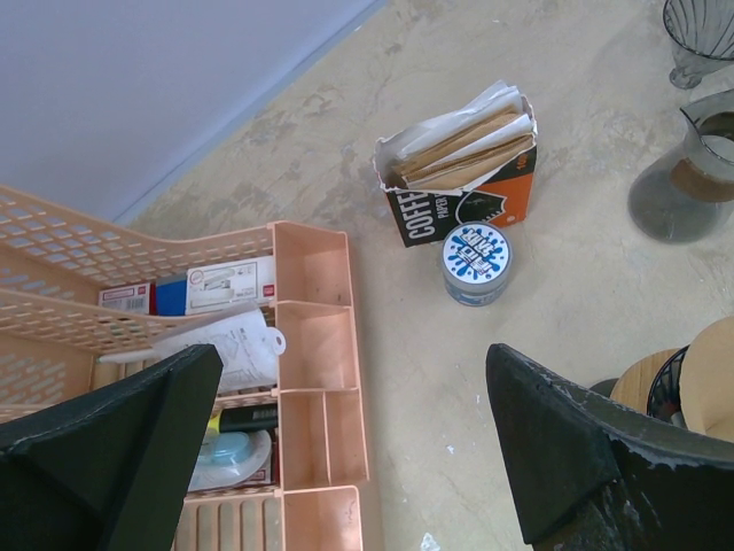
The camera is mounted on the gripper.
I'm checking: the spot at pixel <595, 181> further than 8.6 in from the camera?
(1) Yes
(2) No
1
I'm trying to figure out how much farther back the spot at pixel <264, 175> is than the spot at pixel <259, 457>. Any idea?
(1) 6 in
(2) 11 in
1
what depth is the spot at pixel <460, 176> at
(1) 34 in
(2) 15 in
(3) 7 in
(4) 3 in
2
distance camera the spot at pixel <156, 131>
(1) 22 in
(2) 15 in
1
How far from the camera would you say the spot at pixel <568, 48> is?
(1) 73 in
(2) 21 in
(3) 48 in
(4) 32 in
2
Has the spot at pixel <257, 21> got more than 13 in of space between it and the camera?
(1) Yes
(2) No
1
